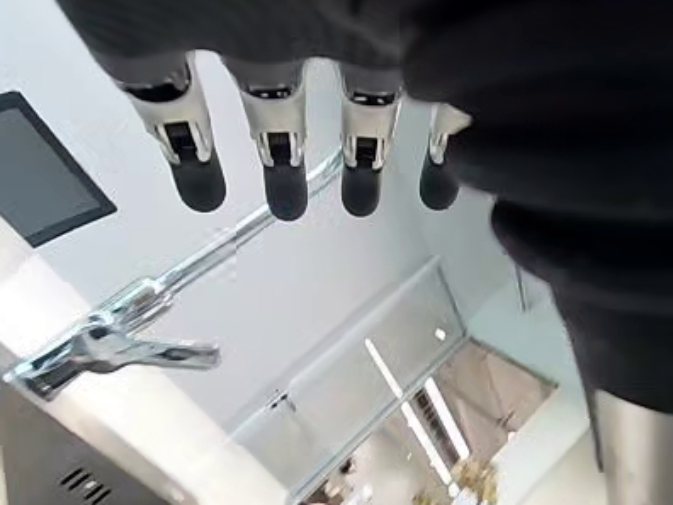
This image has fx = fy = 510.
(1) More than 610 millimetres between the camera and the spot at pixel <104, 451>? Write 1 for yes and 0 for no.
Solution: 0
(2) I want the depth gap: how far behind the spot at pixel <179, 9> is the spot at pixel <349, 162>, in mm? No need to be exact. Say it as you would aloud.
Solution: Ninety-eight millimetres.
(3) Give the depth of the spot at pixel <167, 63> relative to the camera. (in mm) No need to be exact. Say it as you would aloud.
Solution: Ninety-eight millimetres.
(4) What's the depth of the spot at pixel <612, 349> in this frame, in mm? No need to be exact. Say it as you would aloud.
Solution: Sixty-one millimetres.
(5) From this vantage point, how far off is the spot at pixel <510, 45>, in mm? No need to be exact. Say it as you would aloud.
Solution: Fifty-three millimetres.
